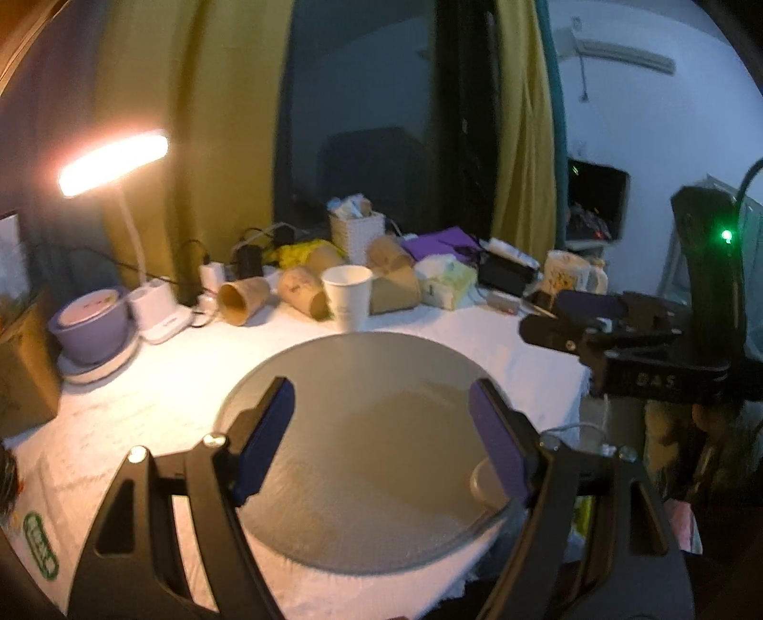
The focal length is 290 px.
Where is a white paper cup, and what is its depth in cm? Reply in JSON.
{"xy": [345, 306], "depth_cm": 40.1}
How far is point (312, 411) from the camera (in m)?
0.281
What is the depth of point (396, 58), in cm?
75.6
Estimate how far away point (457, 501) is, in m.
0.190
